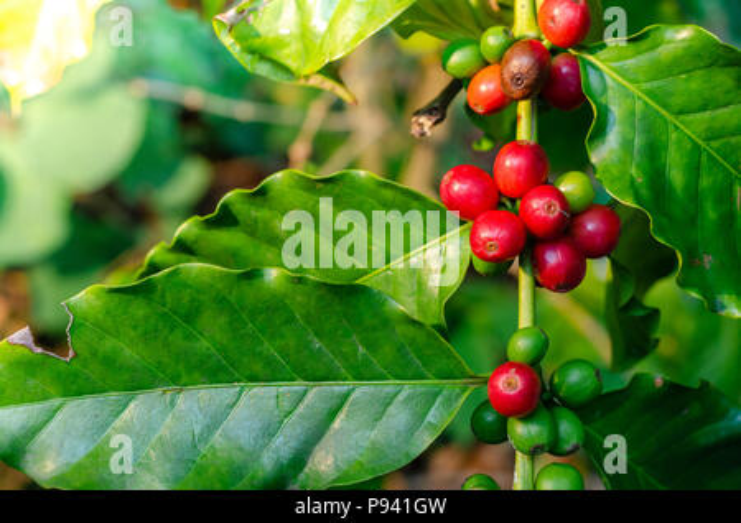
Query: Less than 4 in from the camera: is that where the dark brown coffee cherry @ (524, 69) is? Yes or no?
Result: no
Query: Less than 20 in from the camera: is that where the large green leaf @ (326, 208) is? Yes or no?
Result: yes
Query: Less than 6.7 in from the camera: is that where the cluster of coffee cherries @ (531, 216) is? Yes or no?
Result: no
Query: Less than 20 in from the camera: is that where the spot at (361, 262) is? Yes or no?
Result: yes
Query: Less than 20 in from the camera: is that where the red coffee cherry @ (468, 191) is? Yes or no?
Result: yes
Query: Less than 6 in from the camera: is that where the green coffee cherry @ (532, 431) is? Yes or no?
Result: no
